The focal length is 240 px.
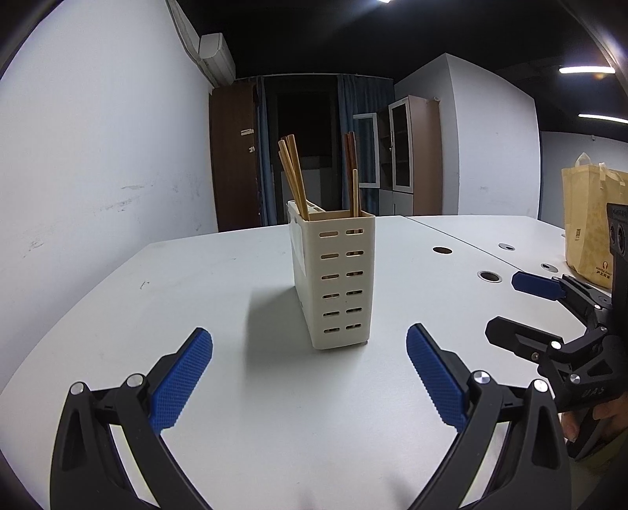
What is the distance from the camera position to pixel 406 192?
2275 mm

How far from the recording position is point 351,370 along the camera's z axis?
256 millimetres

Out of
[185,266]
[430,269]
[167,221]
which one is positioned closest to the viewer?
[430,269]

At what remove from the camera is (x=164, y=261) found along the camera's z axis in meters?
0.654

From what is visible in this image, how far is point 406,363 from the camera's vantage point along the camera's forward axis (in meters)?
0.256

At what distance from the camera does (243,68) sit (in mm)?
2134

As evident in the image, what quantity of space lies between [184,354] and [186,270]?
55.7 centimetres

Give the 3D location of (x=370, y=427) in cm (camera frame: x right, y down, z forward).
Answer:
(5.6, 15.2, 18.2)

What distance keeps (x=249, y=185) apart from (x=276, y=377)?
7.141 ft

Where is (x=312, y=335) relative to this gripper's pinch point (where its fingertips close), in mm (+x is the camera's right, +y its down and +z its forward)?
(2, 52, 153)

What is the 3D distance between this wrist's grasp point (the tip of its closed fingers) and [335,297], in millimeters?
130

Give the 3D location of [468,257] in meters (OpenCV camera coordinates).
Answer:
(0.424, -0.016, 0.548)

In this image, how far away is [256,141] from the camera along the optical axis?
2.146m

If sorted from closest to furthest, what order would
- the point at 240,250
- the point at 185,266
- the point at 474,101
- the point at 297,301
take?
the point at 297,301
the point at 185,266
the point at 240,250
the point at 474,101

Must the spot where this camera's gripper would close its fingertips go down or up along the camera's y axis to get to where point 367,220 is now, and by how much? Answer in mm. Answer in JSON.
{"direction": "up", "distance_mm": 78}

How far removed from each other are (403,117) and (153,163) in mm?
2264

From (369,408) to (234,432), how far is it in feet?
0.438

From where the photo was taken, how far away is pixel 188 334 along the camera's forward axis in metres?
0.326

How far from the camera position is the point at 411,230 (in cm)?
82.1

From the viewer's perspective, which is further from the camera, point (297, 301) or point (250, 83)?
point (250, 83)

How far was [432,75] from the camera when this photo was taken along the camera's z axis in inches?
69.13

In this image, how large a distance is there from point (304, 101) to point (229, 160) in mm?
1580

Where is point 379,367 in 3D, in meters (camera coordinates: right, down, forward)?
(0.080, 0.121, 0.255)

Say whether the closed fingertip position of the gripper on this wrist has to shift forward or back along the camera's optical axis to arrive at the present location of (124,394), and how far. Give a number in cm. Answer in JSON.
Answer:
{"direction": "back", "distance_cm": 7.6}

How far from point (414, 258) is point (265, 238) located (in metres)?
0.478

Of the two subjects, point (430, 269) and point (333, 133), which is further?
point (333, 133)

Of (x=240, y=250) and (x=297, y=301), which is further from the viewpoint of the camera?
(x=240, y=250)
